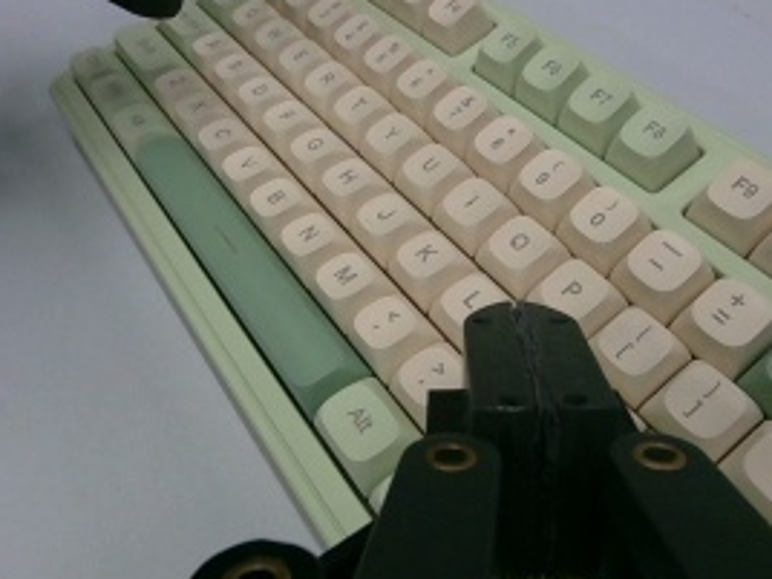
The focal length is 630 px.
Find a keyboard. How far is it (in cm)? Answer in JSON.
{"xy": [381, 165], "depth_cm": 18.2}
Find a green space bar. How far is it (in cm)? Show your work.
Location: (315, 361)
Edge pixels: (217, 287), (271, 248)
Span in pixels = √((271 - 217)² + (287 - 248)²) = 67 px
Physical span ≈ 1.7 cm
Distance = focal length · physical span / span in pixels = 630 · 1.7 / 67 = 16.0 cm
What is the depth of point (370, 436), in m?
0.134
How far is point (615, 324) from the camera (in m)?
0.139
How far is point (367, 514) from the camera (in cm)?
13.0
